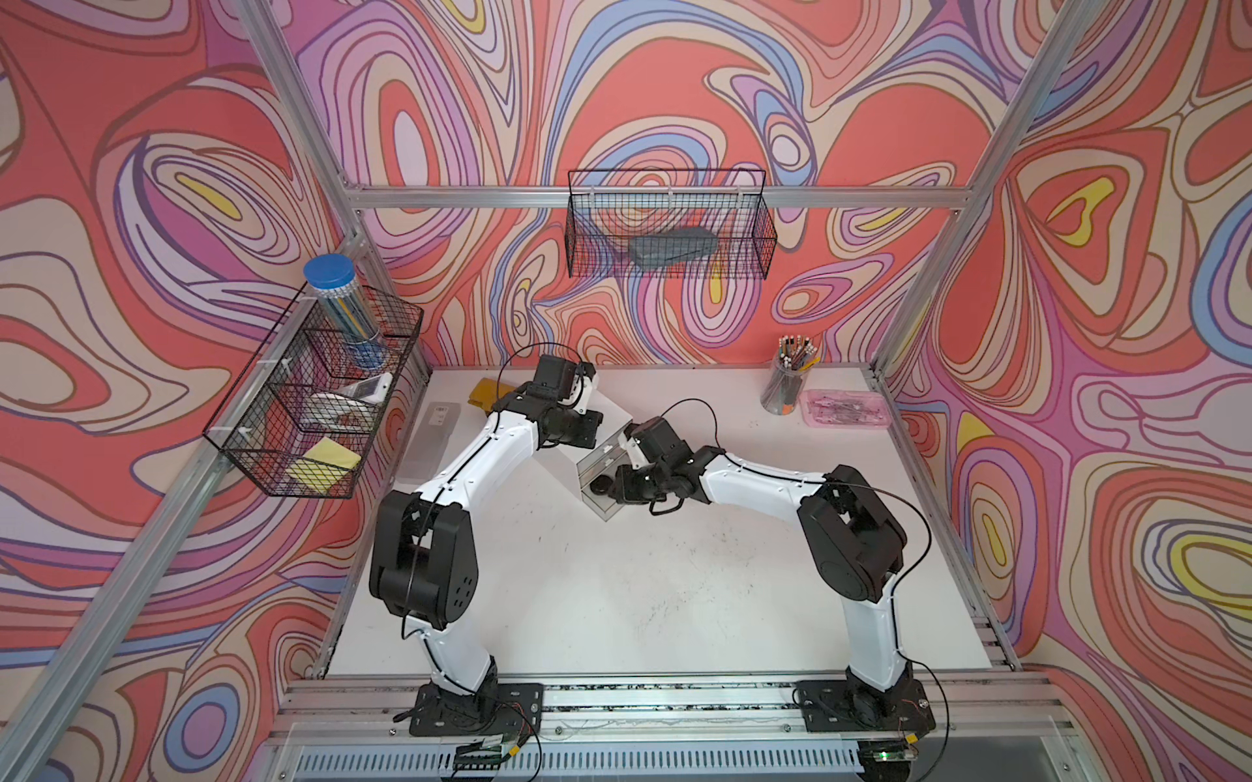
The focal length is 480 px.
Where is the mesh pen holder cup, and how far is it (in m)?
(782, 389), 1.088 m
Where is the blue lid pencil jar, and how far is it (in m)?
(334, 278), 0.711 m
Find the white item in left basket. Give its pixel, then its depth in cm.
(374, 390), 74.3 cm
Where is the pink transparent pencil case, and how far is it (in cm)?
(825, 409), 113.2 cm
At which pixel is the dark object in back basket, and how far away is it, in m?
(687, 240), 0.892 m
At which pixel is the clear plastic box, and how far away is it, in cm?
(441, 418), 109.0 cm
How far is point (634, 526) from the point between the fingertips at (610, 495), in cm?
9.0
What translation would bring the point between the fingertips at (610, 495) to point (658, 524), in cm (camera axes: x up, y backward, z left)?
-6.4, -3.0, -9.4
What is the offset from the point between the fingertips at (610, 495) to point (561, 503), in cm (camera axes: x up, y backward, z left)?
-2.6, -5.9, 10.3
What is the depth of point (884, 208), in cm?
96.4
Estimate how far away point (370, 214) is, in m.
0.940
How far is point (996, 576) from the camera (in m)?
0.884
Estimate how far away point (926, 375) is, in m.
1.084
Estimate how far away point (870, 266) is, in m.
1.055
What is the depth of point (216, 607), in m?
0.646
